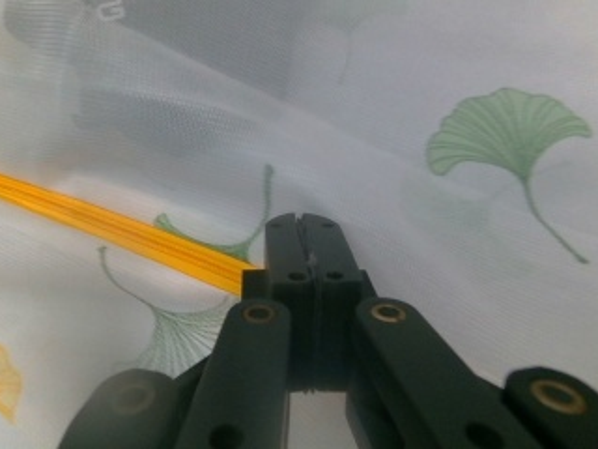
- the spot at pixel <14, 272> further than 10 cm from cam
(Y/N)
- Y
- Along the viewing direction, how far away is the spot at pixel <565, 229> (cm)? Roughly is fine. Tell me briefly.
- Around 13 cm.
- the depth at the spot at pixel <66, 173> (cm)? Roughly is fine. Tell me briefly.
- Its depth is about 18 cm.
